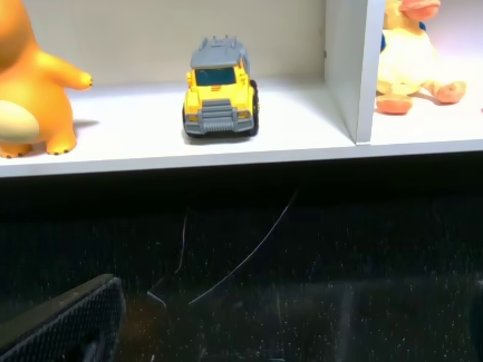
For the jaws to reach the yellow truck, they need to travel 5.5 cm to the left, 0.6 cm up and 21.0 cm forward.
Right now, the orange toy seen at <17, 79> is 28.8 cm from the gripper tips.
Measured at the fingertips, my distance to the yellow plush duck is 33.6 cm.
